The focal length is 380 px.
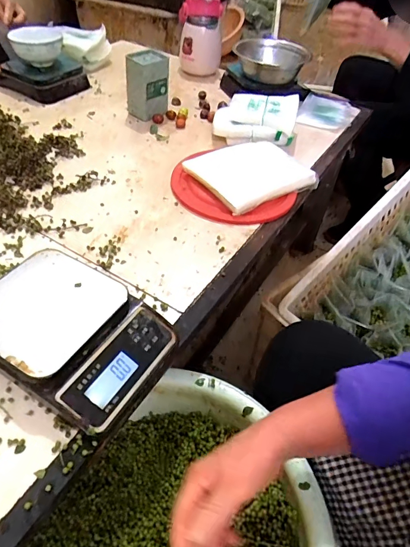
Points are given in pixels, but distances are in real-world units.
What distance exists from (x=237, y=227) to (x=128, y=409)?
340 mm

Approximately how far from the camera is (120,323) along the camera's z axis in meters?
0.453

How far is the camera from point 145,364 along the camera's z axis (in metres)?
0.438

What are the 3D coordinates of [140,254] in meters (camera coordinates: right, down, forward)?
(-0.097, -0.029, 0.581)

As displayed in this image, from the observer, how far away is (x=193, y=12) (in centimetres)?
106.7

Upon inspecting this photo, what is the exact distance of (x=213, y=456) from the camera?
1.179ft

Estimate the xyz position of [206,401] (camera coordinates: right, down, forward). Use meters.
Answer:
(0.002, 0.175, 0.526)

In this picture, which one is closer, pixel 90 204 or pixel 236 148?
pixel 90 204

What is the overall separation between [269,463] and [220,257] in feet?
1.022

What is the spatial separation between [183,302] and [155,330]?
2.76 inches

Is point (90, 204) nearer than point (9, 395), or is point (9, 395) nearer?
point (9, 395)

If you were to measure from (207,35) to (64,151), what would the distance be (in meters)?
0.574

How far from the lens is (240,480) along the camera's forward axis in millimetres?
336

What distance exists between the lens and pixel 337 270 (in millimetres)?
774

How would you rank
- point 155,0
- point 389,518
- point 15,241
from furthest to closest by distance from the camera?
point 155,0 > point 15,241 > point 389,518

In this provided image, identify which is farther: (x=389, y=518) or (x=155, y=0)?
(x=155, y=0)

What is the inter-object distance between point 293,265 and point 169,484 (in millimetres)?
848

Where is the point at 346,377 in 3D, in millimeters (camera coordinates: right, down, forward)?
(142, 105, 386)

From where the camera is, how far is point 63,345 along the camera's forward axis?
0.412m

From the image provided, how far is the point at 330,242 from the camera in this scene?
129.8 cm

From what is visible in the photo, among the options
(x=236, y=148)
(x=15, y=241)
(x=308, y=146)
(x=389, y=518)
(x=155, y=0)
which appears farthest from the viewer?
(x=155, y=0)

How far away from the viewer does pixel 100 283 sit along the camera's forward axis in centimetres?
46.5

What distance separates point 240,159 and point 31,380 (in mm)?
575
